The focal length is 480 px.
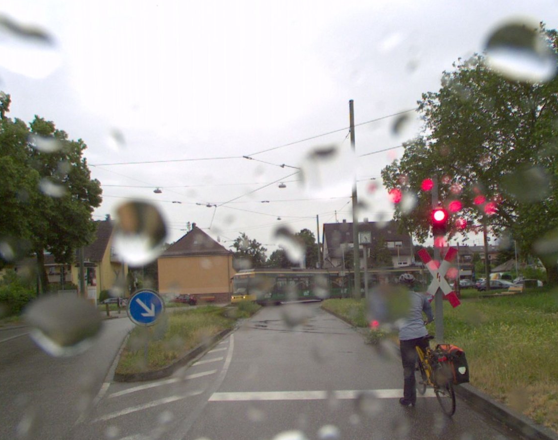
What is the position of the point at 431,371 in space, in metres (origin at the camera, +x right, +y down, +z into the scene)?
(1.81, 1.78, 5.41)

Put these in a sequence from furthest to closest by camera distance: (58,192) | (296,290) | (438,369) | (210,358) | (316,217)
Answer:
(316,217) → (296,290) → (58,192) → (210,358) → (438,369)

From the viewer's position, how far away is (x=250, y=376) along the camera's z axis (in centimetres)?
785

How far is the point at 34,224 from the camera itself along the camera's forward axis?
87.8 feet

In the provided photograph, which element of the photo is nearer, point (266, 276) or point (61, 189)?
point (61, 189)

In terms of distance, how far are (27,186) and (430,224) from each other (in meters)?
29.5

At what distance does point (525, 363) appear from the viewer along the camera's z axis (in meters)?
6.66

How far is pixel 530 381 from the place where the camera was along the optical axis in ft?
20.0

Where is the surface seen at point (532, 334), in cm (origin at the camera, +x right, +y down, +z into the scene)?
(433, 194, 783)

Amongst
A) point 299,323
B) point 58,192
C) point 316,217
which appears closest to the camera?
point 299,323

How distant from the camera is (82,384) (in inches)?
320

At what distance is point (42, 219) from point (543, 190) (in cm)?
2881

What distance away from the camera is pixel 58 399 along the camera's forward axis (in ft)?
25.7

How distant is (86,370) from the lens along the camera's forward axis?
8182mm

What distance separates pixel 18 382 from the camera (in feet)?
28.0

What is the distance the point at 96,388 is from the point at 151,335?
4499 millimetres

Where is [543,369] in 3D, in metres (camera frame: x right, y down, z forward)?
(3.67, 2.05, 6.29)

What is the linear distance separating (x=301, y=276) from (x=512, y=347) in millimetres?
39351

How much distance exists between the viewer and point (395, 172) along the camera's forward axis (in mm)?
9972

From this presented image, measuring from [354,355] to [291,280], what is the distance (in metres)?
34.8

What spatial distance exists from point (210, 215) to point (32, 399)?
13.8 feet

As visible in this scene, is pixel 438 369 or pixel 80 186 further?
pixel 80 186

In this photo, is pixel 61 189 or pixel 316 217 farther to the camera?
pixel 316 217
